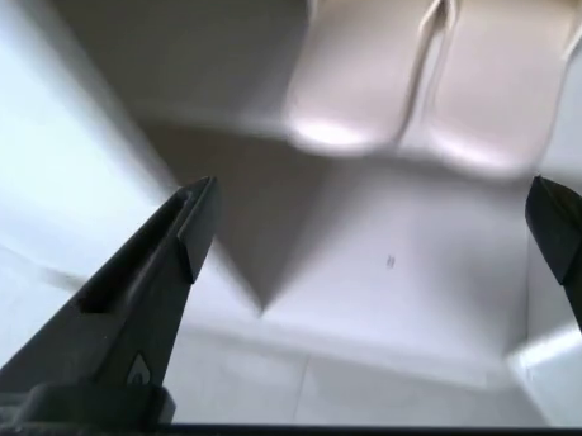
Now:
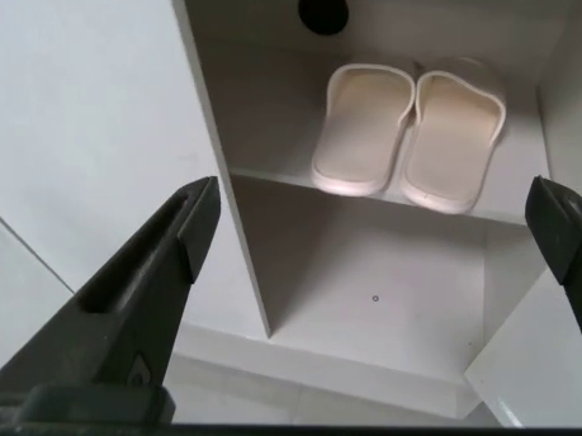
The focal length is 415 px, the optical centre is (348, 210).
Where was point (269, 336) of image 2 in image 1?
[260, 313]
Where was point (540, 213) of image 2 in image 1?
on the gripper
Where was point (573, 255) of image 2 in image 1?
on the gripper
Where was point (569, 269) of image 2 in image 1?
on the gripper
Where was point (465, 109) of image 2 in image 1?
out of view
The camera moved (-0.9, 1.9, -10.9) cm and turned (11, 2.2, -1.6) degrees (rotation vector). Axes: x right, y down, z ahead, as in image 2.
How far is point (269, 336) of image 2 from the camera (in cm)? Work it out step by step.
In image 1: (260, 313)
Lens distortion: small
With the camera's turn undone = (260, 313) rotated by (-11, -2.2, 1.6) degrees = (232, 401)
Shift in y = 401 − 336 = 65 px
Pixels from centre = 401 − 210 = 191 px
Depth = (focal length × move down − pixels from centre × move ahead) / shift = (415 × 1.9 − 191 × (-10.9)) / 65 = (788.5 − (-2081.9)) / 65 = 2870.4 / 65 = 44.2 cm
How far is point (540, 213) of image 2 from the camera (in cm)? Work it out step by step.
In image 1: it moves with the camera, so can't triangulate
Depth ≈ 11.9 cm
